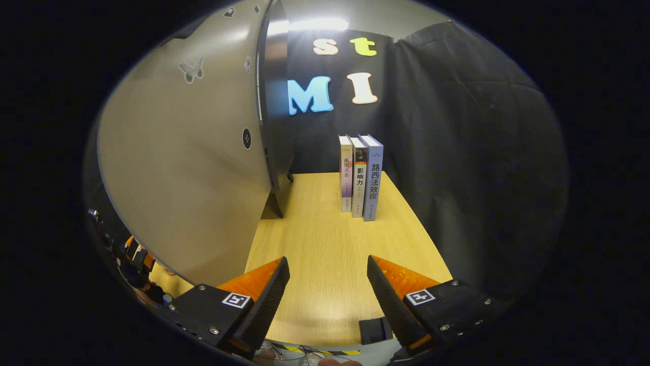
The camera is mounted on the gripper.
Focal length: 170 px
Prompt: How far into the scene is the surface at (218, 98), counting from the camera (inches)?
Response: I'd estimate 5.7 inches.

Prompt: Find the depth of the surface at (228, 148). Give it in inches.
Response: About 7.6 inches.

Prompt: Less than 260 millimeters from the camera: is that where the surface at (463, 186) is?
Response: no

